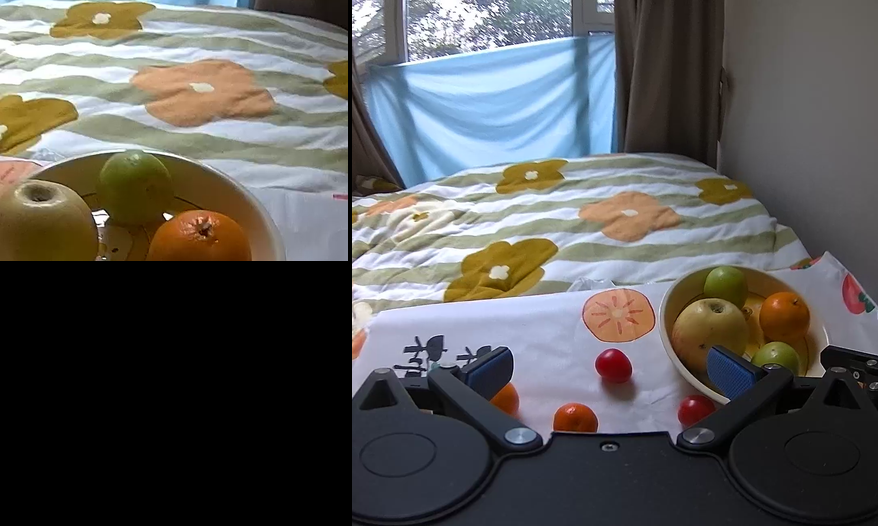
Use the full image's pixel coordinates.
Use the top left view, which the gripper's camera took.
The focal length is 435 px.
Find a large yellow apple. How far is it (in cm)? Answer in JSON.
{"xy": [40, 237], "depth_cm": 23.6}
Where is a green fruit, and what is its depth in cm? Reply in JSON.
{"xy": [136, 179], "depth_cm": 29.4}
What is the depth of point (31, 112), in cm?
79.0
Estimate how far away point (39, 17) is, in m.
1.194
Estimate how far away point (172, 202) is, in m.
0.329
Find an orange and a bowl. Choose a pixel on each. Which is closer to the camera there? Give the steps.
Orange: at (201, 258), depth: about 23.5 cm
Bowl: at (271, 246), depth: about 26.3 cm
Depths: 23.5 < 26.3
Closer to the camera: orange
